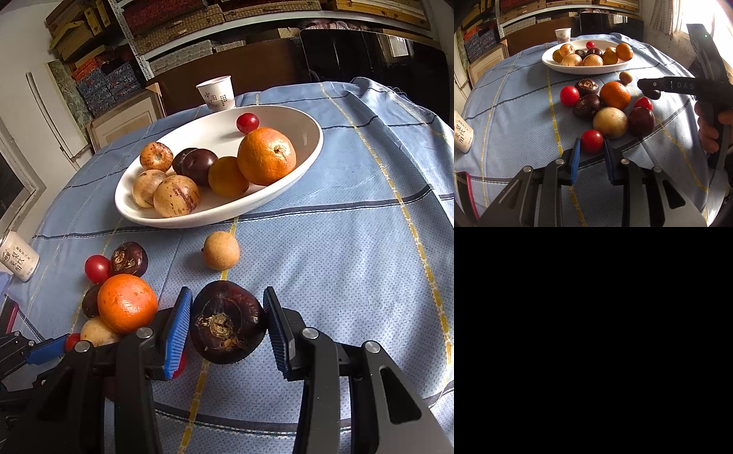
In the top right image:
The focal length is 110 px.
### From the camera, how far is the pale yellow fruit near (610, 122)? (in millimetres) Format: JSON
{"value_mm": 122}

### The dark plum near (642, 121) vs pixel (662, 39), which is nearer the lens? Format: JSON
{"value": "dark plum near (642, 121)"}

### For the paper cup near (563, 36) and the small tan fruit near (625, 77), how much farther from the camera is the first? (in millimetres) Format: JSON
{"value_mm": 152}

### I'd like the distance from the camera to the white oval plate near (586, 70). (in millimetres) Format: JSON
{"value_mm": 188}

